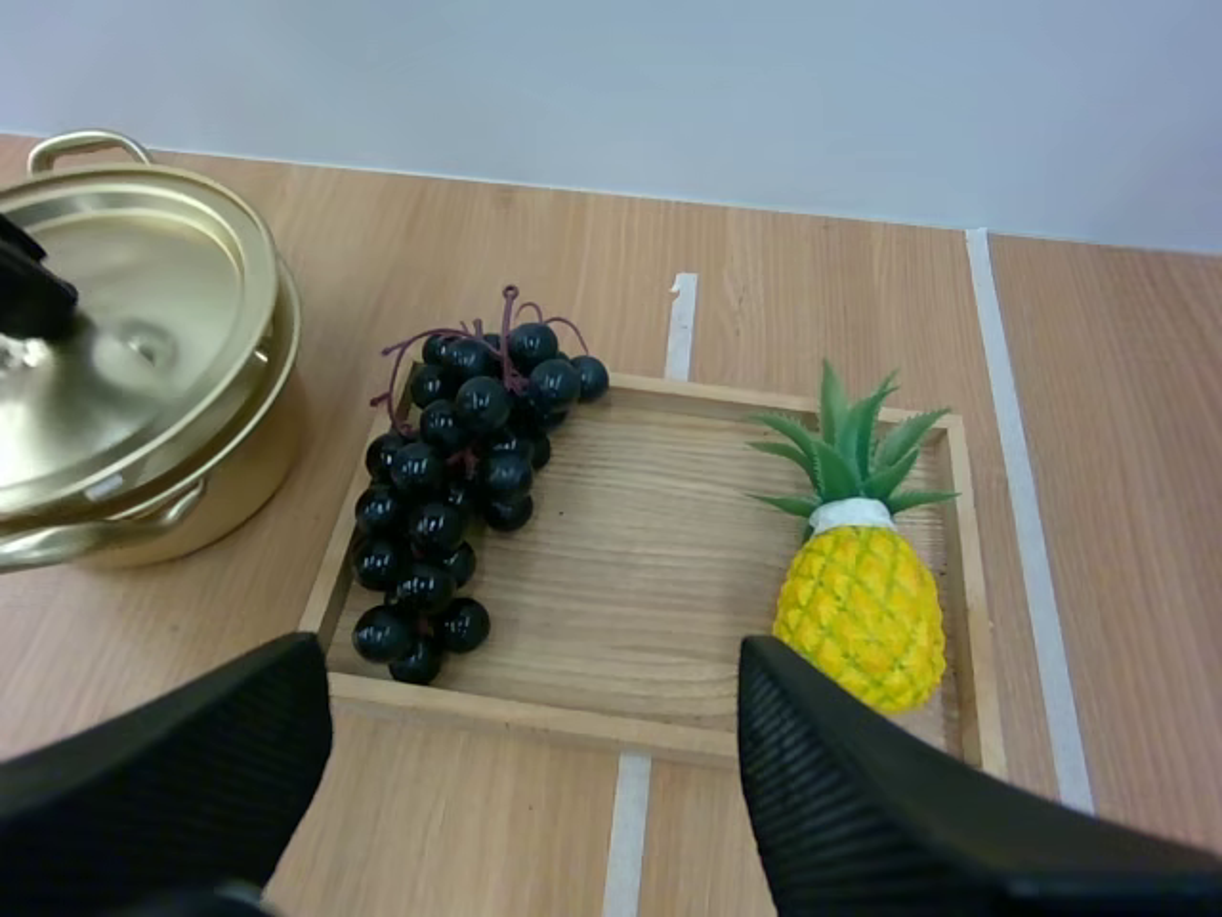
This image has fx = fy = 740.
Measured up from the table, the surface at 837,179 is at 2.5 cm.
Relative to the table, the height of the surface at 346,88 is 5.2 cm.
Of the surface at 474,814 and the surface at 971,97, the surface at 971,97 is higher.
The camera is 29.7 cm above the table.
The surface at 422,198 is 0.0 cm above the table.
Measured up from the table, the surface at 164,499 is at 7.0 cm.
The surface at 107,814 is 22.1 cm above the table.
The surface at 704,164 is 2.5 cm above the table.
